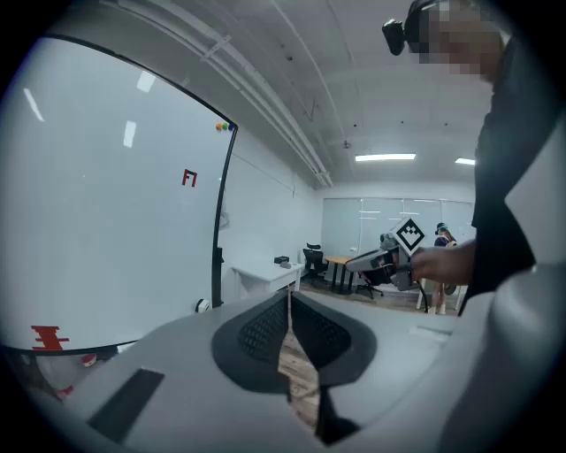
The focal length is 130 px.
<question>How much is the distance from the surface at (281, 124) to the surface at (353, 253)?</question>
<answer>3.16 metres</answer>
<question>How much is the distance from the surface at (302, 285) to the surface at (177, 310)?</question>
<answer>2.85 metres</answer>
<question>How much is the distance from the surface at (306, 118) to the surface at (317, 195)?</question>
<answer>2.14 metres</answer>
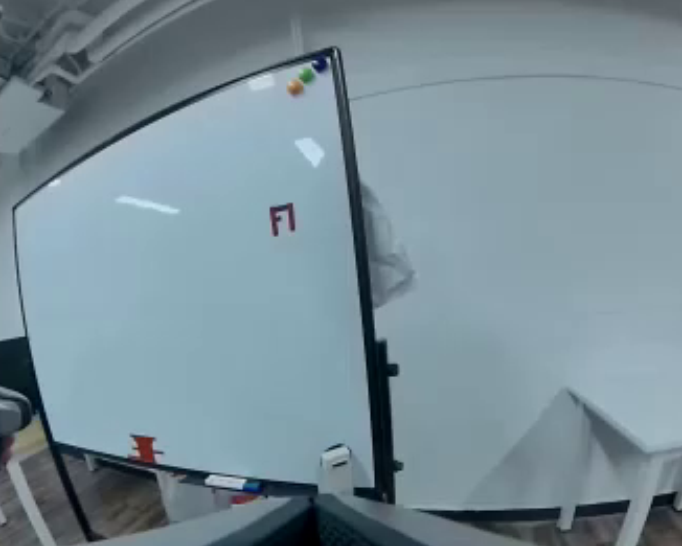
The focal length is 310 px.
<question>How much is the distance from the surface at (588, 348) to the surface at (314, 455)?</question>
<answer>1.37 metres</answer>
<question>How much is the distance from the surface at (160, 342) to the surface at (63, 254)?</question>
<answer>0.47 metres</answer>
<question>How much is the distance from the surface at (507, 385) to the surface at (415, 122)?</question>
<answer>1.28 metres</answer>
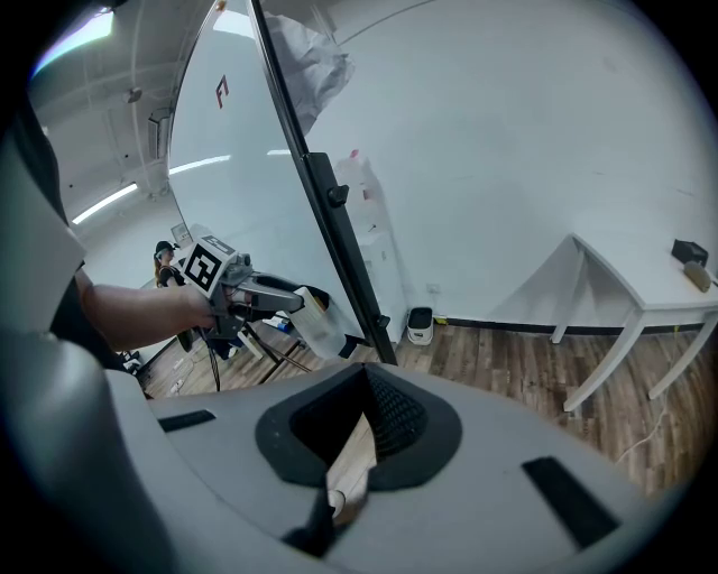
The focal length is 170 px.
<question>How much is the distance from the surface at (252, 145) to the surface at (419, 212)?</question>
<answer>0.95 metres</answer>
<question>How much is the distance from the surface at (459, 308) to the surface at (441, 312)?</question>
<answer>0.15 metres</answer>
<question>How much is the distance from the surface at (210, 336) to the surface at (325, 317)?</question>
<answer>0.22 metres</answer>
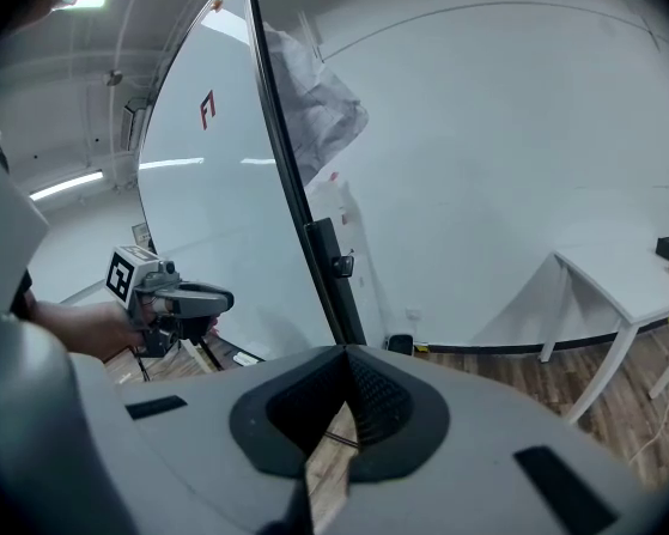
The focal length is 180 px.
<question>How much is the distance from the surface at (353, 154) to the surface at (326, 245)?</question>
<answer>1.00 metres</answer>
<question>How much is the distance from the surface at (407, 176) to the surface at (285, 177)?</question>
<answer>0.91 metres</answer>
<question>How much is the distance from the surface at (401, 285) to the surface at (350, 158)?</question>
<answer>0.87 metres</answer>
